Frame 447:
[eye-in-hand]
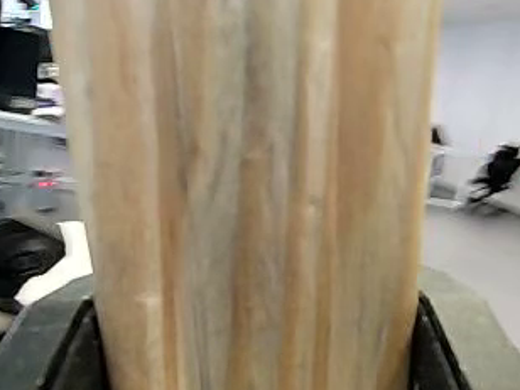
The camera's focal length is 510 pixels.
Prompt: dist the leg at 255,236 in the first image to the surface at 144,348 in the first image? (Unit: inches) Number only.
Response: 0.9

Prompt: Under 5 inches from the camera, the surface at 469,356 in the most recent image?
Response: yes

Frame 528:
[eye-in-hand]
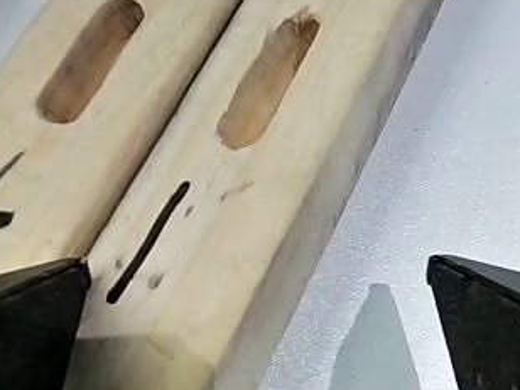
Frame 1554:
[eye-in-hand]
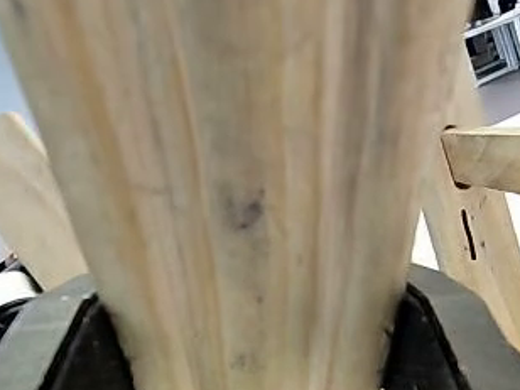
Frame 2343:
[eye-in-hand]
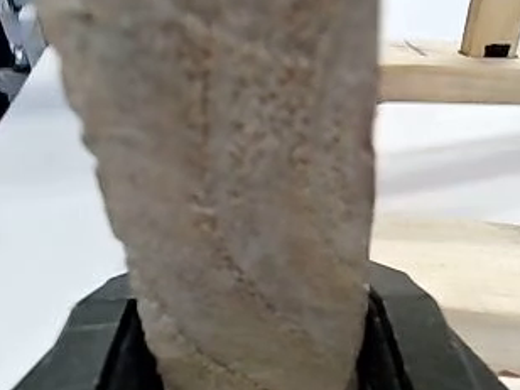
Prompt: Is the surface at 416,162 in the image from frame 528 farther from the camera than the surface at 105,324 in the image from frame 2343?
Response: yes

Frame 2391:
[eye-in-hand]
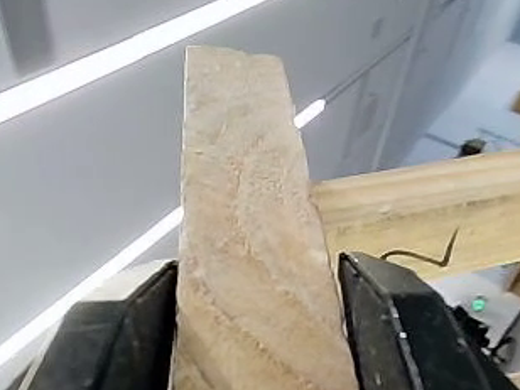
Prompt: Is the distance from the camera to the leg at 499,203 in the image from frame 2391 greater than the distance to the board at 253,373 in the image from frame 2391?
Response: yes

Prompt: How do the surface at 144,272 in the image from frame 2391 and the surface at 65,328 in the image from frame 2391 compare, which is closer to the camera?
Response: surface at 65,328 in the image from frame 2391

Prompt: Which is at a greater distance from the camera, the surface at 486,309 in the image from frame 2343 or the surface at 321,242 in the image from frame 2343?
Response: surface at 486,309 in the image from frame 2343

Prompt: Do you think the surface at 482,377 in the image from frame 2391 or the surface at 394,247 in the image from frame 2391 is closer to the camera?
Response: surface at 482,377 in the image from frame 2391

